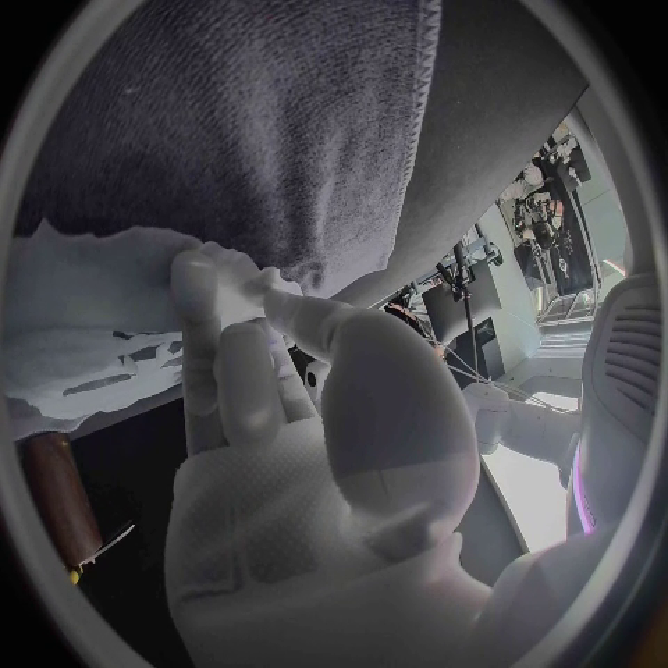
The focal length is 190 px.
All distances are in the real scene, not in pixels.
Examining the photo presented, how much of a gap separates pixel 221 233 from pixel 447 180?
136 mm

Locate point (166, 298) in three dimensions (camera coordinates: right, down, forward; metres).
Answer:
(-0.077, -0.013, 0.068)

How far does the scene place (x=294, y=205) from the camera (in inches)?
2.66

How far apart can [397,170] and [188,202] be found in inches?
3.28

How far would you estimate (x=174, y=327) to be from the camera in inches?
3.58

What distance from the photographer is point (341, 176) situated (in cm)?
6.3

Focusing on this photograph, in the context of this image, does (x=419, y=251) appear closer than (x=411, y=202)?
No

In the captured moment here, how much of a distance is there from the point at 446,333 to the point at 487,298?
0.34m

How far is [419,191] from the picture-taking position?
99 millimetres

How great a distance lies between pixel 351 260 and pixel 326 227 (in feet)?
0.20

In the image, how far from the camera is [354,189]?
7.4cm

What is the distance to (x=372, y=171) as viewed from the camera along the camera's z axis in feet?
0.22

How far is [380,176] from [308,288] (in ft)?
0.35

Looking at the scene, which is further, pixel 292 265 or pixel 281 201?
pixel 292 265

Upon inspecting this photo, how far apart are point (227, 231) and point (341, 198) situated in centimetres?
5.0

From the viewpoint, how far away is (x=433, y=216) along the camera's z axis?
0.15 metres

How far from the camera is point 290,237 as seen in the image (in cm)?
8.6

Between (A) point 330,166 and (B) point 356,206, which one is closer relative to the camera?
(A) point 330,166

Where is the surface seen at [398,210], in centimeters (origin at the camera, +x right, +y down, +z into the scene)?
(4.5, -6.2, 10.5)

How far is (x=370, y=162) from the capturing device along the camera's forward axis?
0.201 ft

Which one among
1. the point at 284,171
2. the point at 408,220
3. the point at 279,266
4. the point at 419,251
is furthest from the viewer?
the point at 419,251

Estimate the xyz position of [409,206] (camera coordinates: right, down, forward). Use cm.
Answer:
(5.7, -7.2, 11.3)

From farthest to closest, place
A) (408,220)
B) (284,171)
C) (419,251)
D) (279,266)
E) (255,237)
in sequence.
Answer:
(419,251), (408,220), (279,266), (255,237), (284,171)
